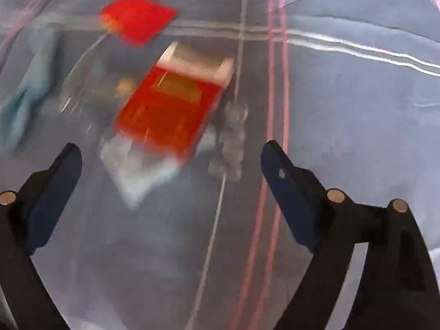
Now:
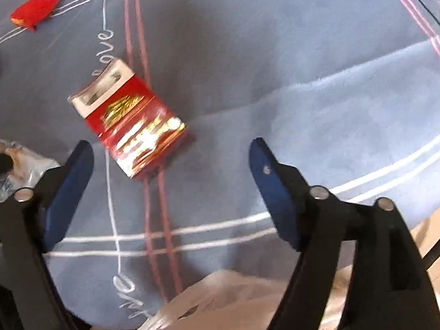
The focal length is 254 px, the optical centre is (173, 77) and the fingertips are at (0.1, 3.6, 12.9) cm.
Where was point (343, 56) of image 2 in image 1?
[433, 235]
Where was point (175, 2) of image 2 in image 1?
[332, 106]
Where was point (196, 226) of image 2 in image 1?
out of view
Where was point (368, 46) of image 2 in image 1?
out of view
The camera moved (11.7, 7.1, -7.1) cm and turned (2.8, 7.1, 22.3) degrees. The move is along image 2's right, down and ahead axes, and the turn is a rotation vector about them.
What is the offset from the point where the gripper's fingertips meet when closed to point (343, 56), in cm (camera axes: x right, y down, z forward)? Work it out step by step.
Same point in image 1: (433, 235)
Lens distortion: too large to triangulate
Depth ≈ 19.4 cm
Right of the camera ≈ 15.5 cm
Down from the camera ≈ -1.9 cm
From the fingertips = (right, down, depth) - fingertips = (15.5, -1.9, 19.4) - (0.1, 3.6, 12.9) = (15.4, -5.5, 6.5) cm
Between the fingers? no
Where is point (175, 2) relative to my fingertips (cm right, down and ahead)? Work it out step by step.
Same point in image 1: (332, 106)
Lens distortion: too large to triangulate
Depth ≈ 28.1 cm
Right of the camera ≈ 0.2 cm
Down from the camera ≈ -8.5 cm
From the fingertips = (right, down, depth) - fingertips = (0.2, -8.5, 28.1) - (0.1, 3.6, 12.9) = (0.1, -12.1, 15.2) cm
Between the fingers? no
